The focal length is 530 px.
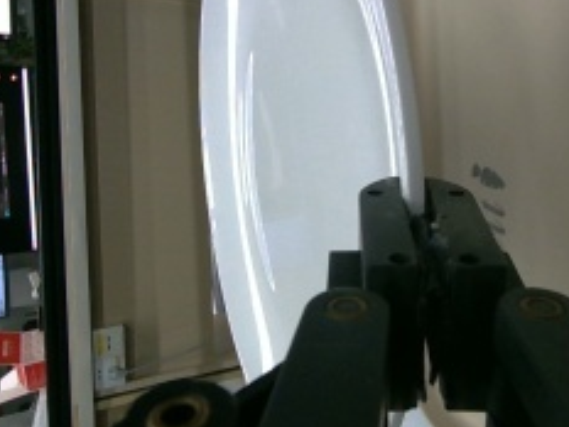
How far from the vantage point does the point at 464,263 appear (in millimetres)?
78

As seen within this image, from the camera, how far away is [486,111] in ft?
0.744

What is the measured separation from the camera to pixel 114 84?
1541 mm

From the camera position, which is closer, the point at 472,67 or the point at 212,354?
the point at 472,67

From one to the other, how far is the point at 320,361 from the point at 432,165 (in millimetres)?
216

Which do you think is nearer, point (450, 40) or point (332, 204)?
point (332, 204)

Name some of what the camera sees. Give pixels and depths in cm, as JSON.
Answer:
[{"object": "tray", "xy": [307, 104], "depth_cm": 19.4}]

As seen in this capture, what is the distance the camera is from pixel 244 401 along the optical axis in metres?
0.067

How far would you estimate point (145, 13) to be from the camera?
5.118ft

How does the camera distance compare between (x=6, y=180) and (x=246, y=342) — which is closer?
(x=246, y=342)

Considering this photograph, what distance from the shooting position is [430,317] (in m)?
0.083

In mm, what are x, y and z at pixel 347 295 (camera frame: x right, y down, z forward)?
(9, 11, 75)

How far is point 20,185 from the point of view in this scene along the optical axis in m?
1.868

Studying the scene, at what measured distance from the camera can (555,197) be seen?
0.645ft

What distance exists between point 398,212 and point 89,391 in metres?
1.597

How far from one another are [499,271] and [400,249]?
0.016m

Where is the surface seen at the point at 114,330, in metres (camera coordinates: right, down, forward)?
(-0.459, 0.319, 1.574)

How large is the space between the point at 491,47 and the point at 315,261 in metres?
0.121
